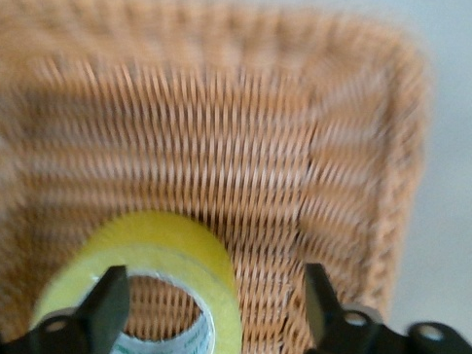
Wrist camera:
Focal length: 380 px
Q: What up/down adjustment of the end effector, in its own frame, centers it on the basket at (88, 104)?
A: Go 2.9 in up.
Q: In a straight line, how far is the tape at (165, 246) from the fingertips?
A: Around 1.7 in to the tape at (165, 246).
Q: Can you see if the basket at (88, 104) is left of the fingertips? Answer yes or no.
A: yes
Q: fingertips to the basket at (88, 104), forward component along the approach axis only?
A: Estimated 2.9 in.
